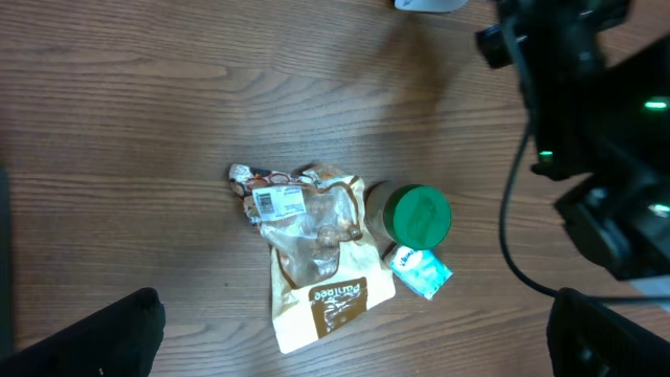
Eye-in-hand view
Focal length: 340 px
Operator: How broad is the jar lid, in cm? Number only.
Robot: 7.0
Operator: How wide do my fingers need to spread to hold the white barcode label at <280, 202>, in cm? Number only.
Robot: 3.5
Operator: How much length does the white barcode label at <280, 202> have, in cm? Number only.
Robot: 4.8
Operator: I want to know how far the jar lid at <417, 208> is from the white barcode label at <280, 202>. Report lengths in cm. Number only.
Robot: 13.8
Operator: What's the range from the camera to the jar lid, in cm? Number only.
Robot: 34.1
